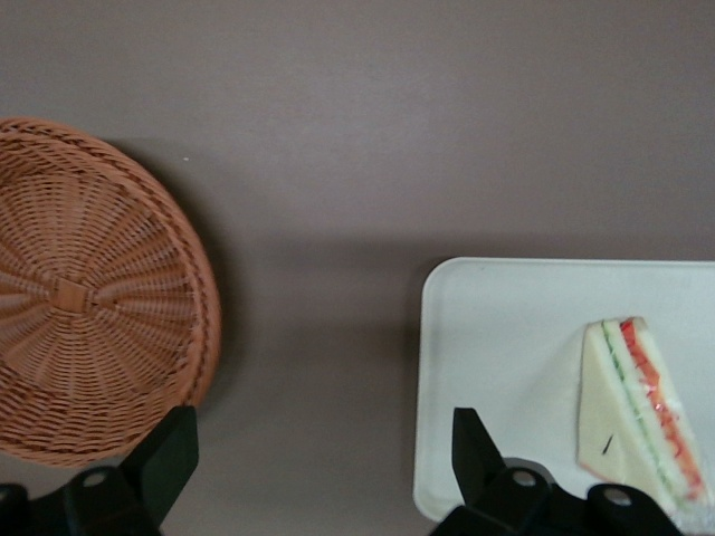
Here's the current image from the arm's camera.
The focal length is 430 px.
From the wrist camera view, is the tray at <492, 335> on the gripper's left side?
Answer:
no
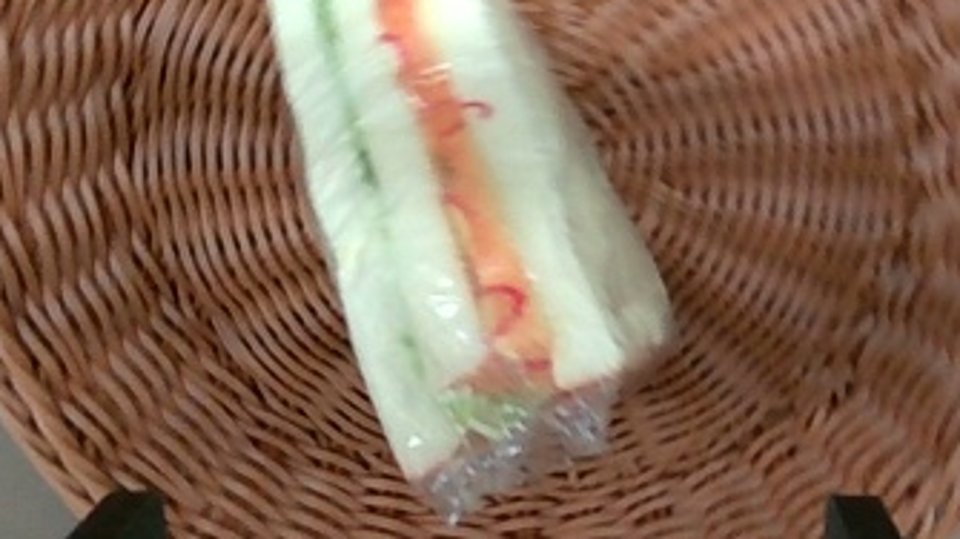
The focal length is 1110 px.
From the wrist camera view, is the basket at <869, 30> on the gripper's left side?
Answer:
no
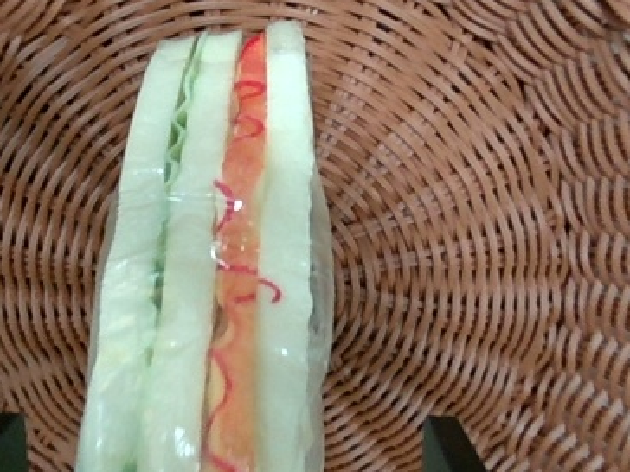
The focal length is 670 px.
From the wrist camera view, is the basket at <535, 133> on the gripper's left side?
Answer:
no
